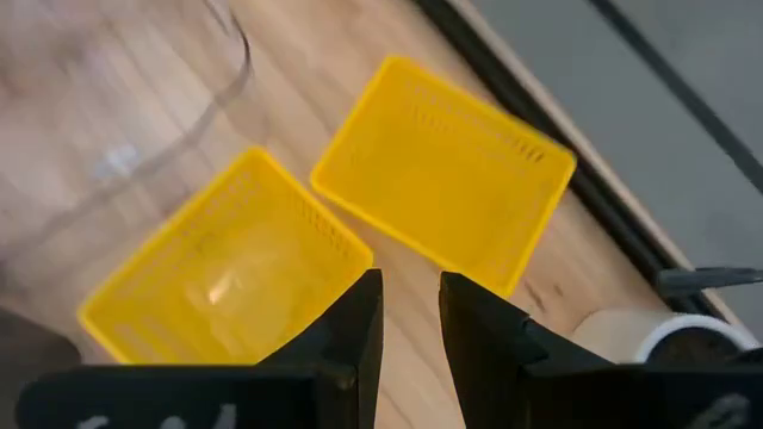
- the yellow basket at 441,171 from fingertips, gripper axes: 42 mm to the right, 22 mm down and 219 mm forward
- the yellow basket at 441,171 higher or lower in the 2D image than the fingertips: higher
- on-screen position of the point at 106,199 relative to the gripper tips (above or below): above
